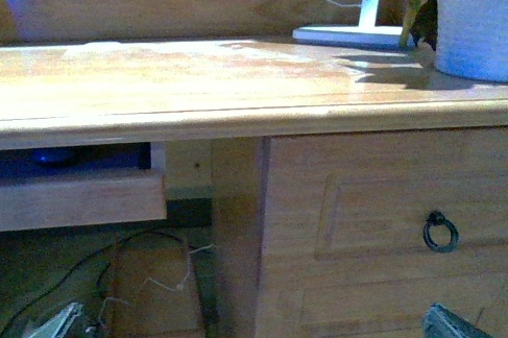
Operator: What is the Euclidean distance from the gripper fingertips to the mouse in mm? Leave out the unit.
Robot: 344
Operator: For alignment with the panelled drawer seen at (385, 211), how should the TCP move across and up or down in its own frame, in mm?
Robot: 175 to the right; 143 down
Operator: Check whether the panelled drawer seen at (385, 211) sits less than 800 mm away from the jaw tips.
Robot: yes
